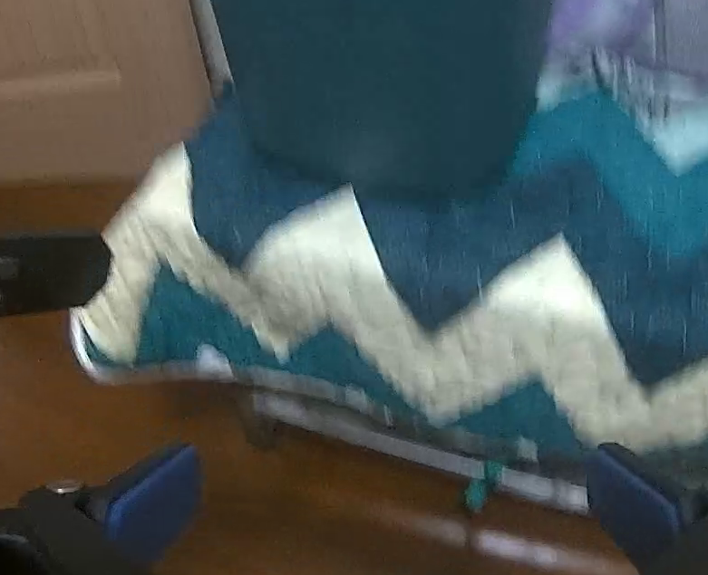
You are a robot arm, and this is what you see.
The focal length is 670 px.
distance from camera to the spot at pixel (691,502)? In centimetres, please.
about 8.8 centimetres
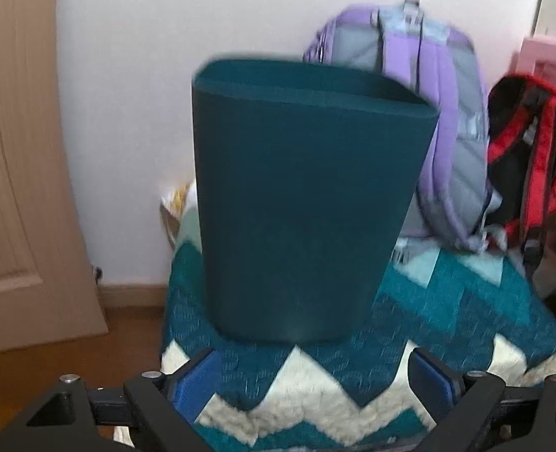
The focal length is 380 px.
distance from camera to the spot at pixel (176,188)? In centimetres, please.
about 77.2 centimetres
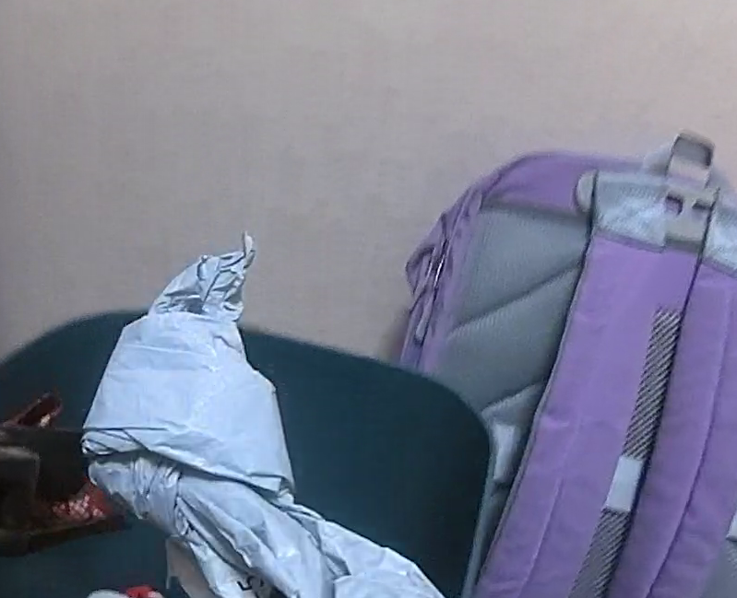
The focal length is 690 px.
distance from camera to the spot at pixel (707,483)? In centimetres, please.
about 36.3 centimetres
